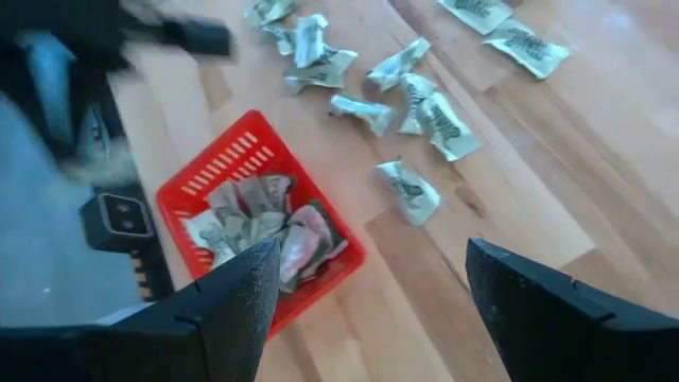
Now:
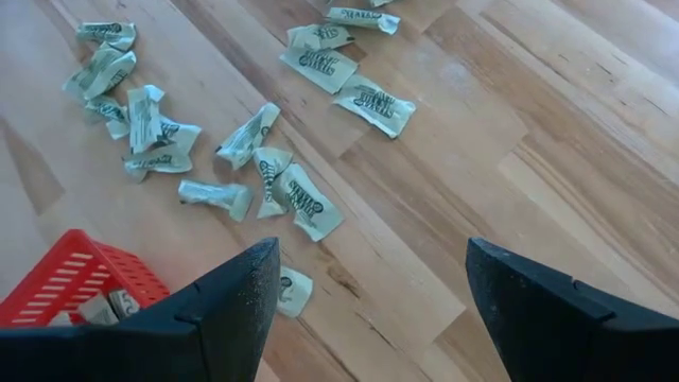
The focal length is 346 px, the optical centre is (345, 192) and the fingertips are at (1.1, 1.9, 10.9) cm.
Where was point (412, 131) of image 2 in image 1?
[561, 76]
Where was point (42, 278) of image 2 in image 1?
[218, 150]
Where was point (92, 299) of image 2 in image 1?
[250, 178]
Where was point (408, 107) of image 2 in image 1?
[561, 52]
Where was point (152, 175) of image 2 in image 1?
[306, 90]
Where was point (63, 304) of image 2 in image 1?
[227, 176]
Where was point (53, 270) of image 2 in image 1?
[229, 143]
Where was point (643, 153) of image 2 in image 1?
out of view
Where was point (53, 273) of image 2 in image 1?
[228, 146]
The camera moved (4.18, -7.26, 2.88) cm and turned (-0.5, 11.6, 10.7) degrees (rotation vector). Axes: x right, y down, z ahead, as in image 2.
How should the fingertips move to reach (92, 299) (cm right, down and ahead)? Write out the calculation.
In image 1: (250, 178)
Lens distortion: small
With the camera's turn undone = (250, 178) rotated by (0.5, -11.6, -10.7) degrees = (168, 200)
Parallax in y = 200 - 299 = -99 px
Pixels from centre = 200 - 192 = 8 px
Depth = (focal length * move down - pixels from centre * move ahead) / parallax = (346 * (-7.26) - 8 * 2.88) / (-99) = (-2511.96 - 23.04) / (-99) = -2535 / (-99) = 25.6 cm
Right of the camera ≈ -19.0 cm
Down from the camera ≈ 8.1 cm
From the fingertips = (right, down, depth) - fingertips = (-19.0, 8.1, 25.6) - (1.1, 1.9, 10.9) = (-20.1, 6.2, 14.7) cm
Between the fingers? no
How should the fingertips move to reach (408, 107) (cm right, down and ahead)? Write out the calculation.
In image 1: (561, 52)
Lens distortion: small
With the camera's turn undone = (561, 52) rotated by (0.5, -11.6, -10.7) degrees = (448, 33)
Parallax in y = 33 - 107 = -74 px
Pixels from centre = 33 - 192 = -159 px
Depth = (focal length * move down - pixels from centre * move ahead) / parallax = (346 * (-7.26) - (-159) * 2.88) / (-74) = (-2511.96 - (-457.92)) / (-74) = -2054.04 / (-74) = 27.8 cm
Right of the camera = (x - centre x) * depth / focal length = (408 - 345) * 27.8 / 346 = 5.1 cm
Down from the camera = (y - centre y) * depth / focal length = (107 - 192) * 27.8 / 346 = -6.8 cm
From the fingertips = (right, down, depth) - fingertips = (5.1, -6.8, 27.8) - (1.1, 1.9, 10.9) = (4.0, -8.7, 16.9) cm
Between the fingers? no
